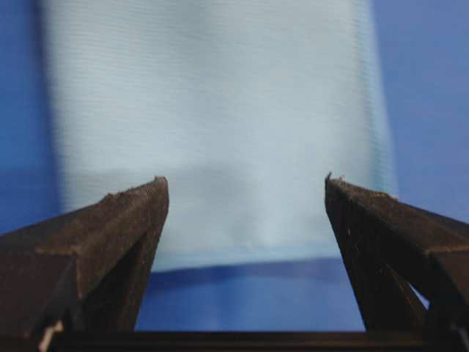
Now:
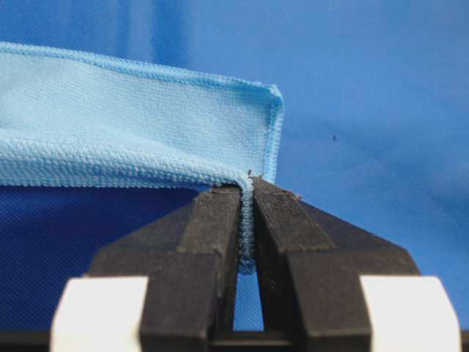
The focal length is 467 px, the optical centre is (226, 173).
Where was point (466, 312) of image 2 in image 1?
out of view
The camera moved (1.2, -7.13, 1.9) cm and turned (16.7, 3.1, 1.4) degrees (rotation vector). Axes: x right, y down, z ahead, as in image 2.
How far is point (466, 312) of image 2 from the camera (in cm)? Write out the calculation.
Match in image 1: out of view, so can't triangulate
Depth by eye ≈ 22.3 cm
